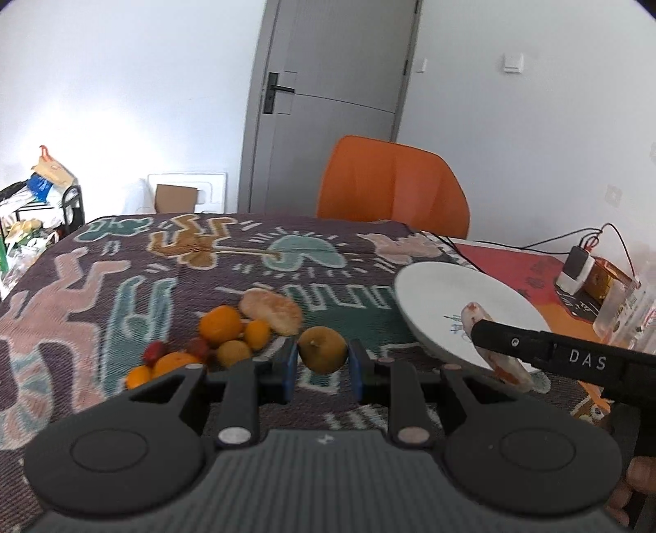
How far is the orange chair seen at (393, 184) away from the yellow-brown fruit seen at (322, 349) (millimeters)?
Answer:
approx. 790 mm
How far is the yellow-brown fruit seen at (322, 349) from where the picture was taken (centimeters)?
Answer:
approx. 14.2 cm
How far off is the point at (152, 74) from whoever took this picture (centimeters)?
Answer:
approx. 116.2 cm
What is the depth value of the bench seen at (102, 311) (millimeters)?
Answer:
approx. 246 mm
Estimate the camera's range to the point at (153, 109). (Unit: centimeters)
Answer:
approx. 126.6 cm
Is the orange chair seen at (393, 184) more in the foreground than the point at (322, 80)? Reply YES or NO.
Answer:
YES
